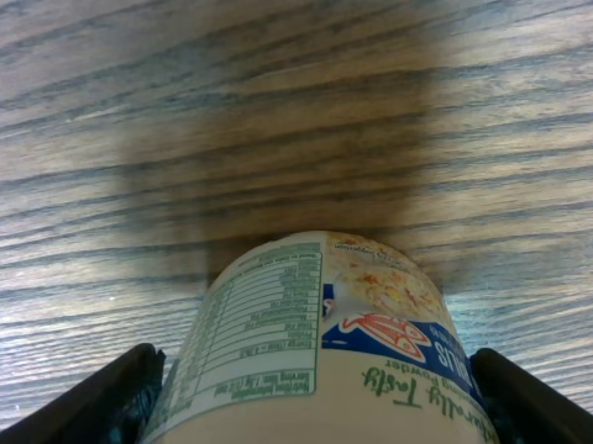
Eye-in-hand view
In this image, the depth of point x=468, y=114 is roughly 3.3 inches.
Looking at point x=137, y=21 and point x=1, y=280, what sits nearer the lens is point x=137, y=21.
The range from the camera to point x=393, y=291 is 3.4 inches.
